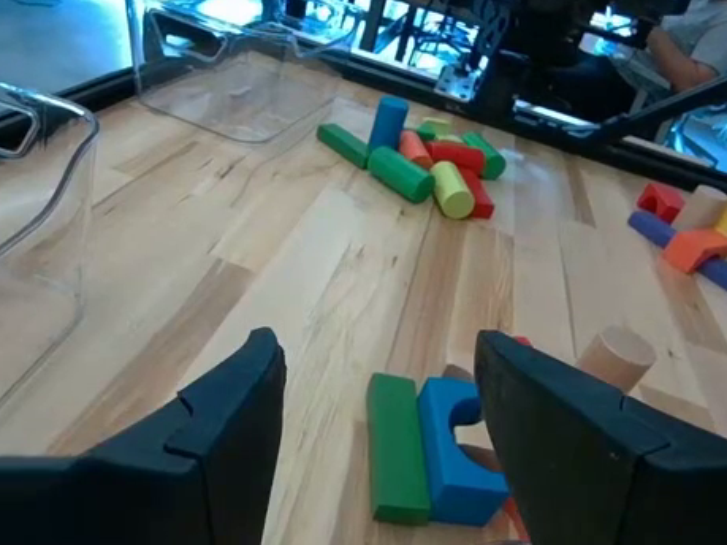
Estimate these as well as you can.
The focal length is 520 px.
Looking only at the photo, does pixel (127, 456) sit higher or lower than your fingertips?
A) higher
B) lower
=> B
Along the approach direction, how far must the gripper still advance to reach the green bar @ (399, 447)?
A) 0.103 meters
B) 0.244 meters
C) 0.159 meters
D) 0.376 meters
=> A
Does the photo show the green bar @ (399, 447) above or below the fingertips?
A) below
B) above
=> A
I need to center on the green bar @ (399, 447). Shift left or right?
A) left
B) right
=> B
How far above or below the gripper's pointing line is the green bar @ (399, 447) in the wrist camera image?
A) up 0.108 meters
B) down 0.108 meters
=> B
